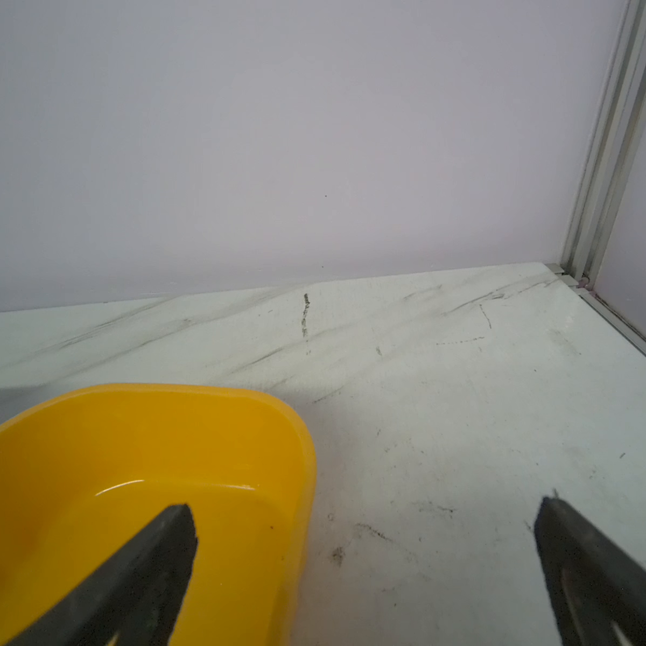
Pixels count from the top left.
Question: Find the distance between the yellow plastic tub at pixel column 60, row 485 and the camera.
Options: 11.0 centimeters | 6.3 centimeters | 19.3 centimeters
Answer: 19.3 centimeters

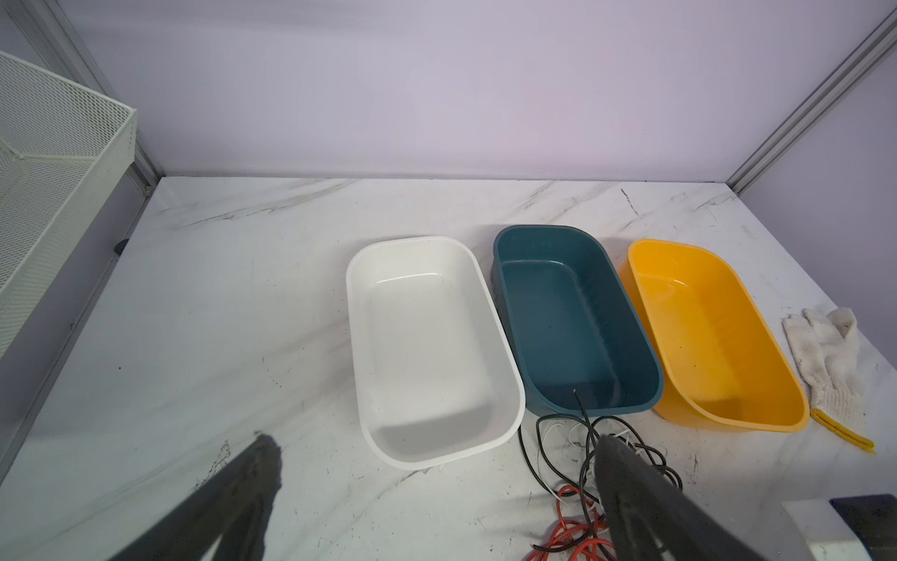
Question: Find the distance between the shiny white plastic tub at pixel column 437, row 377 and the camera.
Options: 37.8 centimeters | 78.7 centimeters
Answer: 37.8 centimeters

